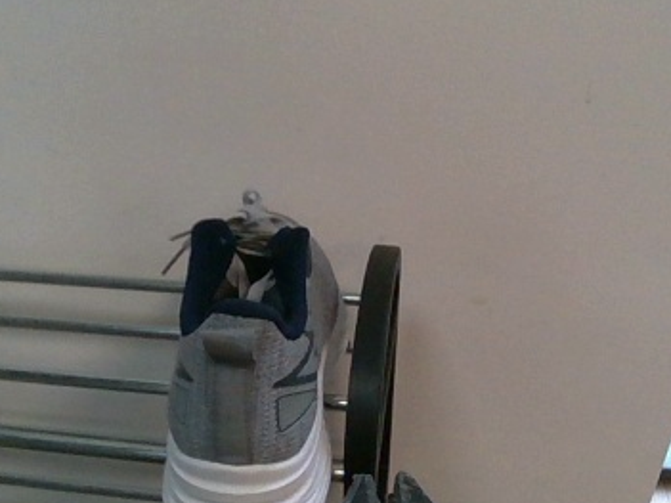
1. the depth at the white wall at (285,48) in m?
The picture puts the white wall at (285,48) at a depth of 0.507 m.
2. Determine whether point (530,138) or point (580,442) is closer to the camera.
Of point (530,138) and point (580,442), nearest the camera position is point (530,138).
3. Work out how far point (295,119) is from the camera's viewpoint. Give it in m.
Point (295,119) lies at roughly 0.529 m from the camera.
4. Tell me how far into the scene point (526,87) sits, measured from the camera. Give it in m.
In camera coordinates, point (526,87) has a depth of 0.505 m.
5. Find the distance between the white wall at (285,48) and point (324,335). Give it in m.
A string stretched from the white wall at (285,48) to point (324,335) would measure 0.199 m.
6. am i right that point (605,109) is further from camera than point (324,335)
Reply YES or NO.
YES.
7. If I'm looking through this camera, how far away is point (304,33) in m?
Seen from the camera, point (304,33) lies at a depth of 0.502 m.
